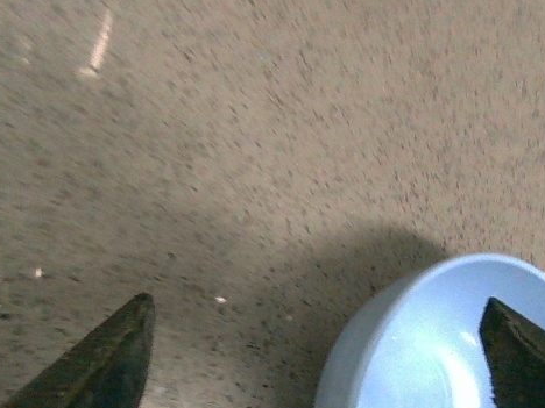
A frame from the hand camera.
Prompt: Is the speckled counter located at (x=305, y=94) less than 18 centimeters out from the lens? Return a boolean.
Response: False

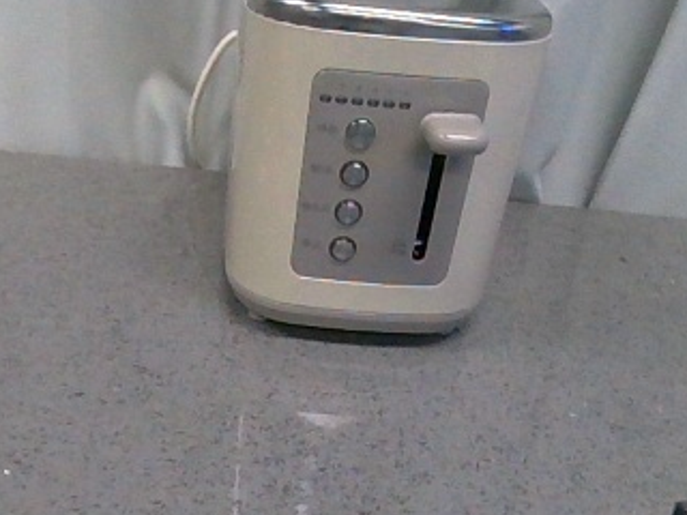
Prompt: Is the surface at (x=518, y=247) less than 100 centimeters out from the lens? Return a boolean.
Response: True

